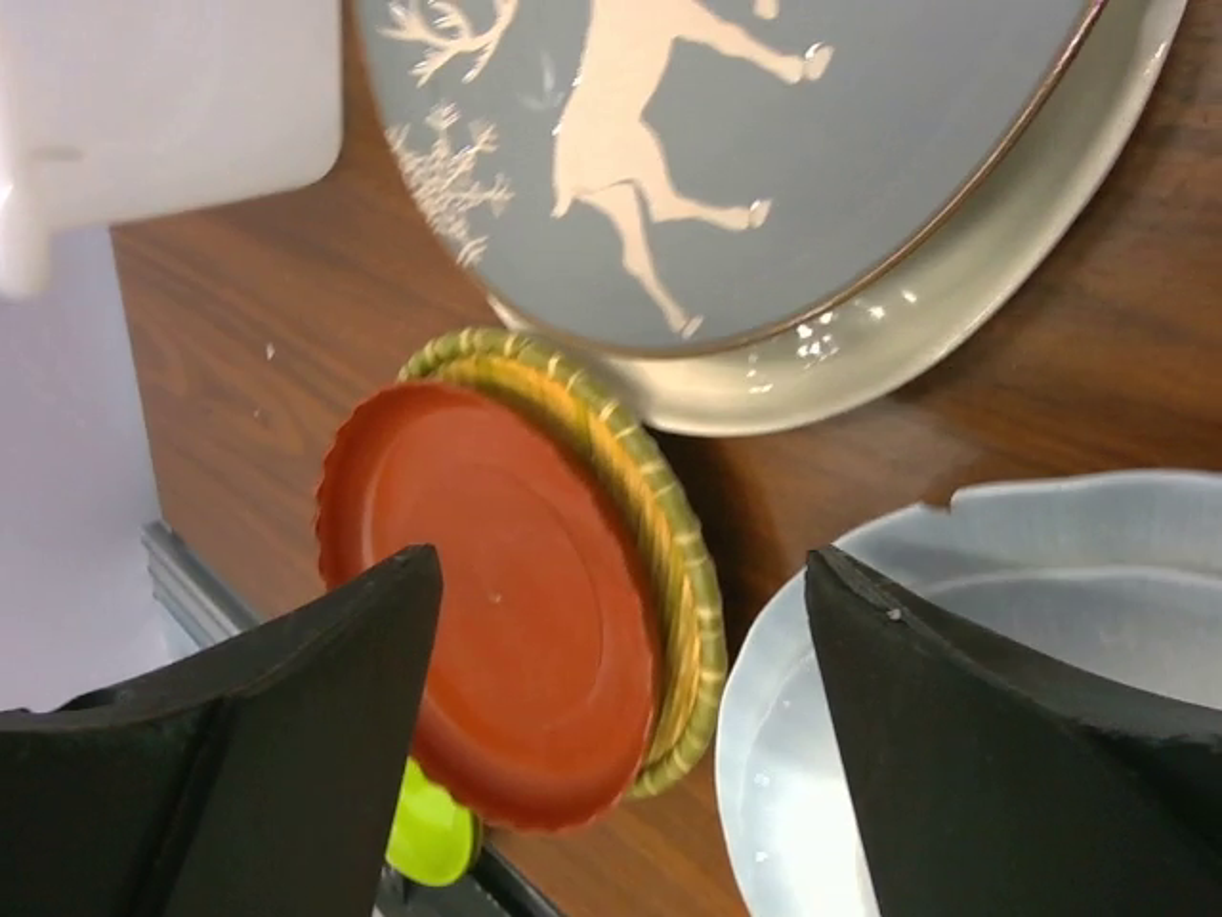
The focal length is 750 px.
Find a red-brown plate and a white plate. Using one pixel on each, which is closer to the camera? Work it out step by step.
Red-brown plate: at (541, 692), depth ≈ 28.6 cm
White plate: at (863, 348), depth ≈ 17.2 cm
Depths: 17.2 < 28.6
Closer: white plate
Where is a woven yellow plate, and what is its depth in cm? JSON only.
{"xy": [520, 371], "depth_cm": 24.5}
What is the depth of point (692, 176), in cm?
18.2
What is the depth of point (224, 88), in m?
0.244
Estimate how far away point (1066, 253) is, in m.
0.154
